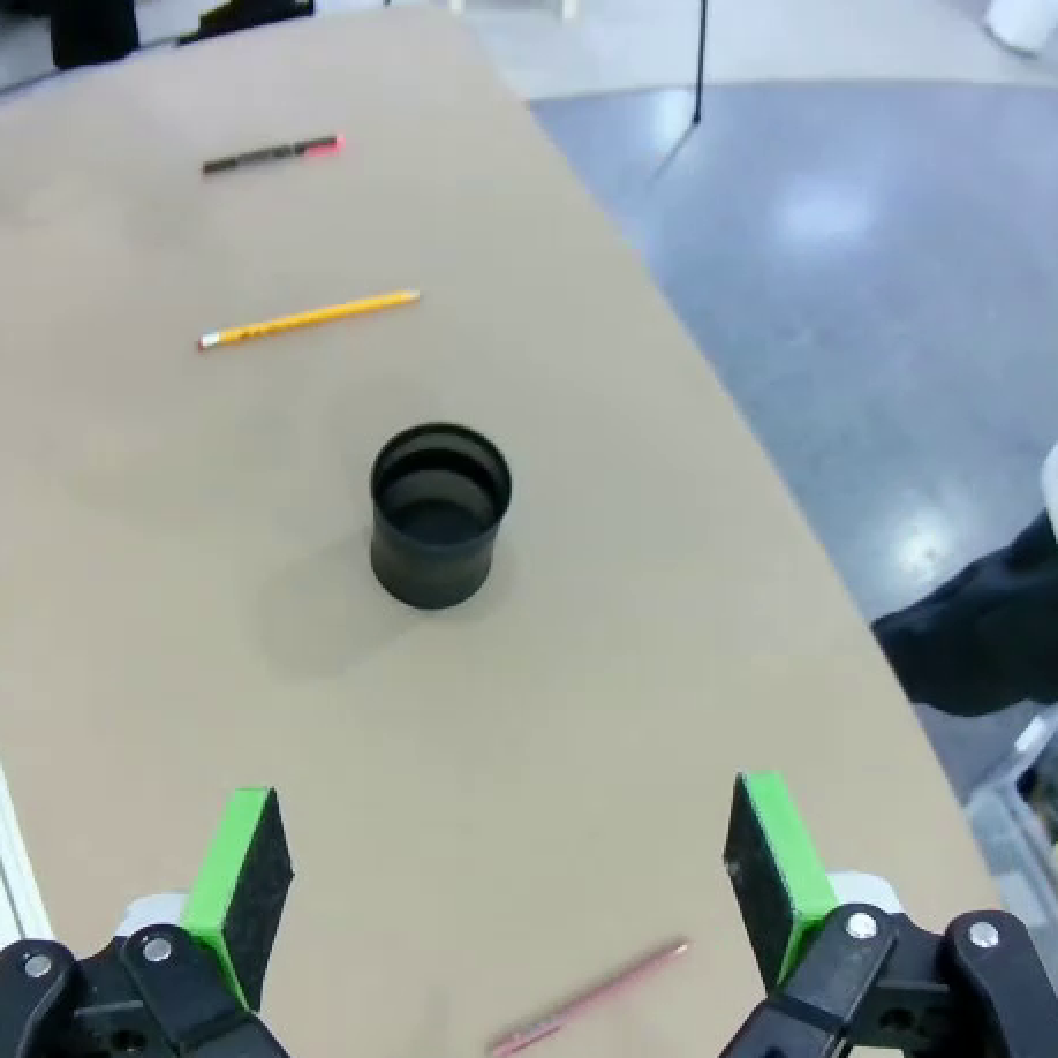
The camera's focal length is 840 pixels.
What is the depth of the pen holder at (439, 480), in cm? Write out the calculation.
Physical span ≈ 11.9 cm
Edges: (441, 422), (441, 607)
Apparent span = 607 − 422 = 185 px
Distance from the camera = focal length × physical span / apparent span = 840 × 11.9 / 185 = 54.0 cm
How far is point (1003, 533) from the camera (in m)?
1.814
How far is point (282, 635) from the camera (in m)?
0.534
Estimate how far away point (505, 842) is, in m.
0.498
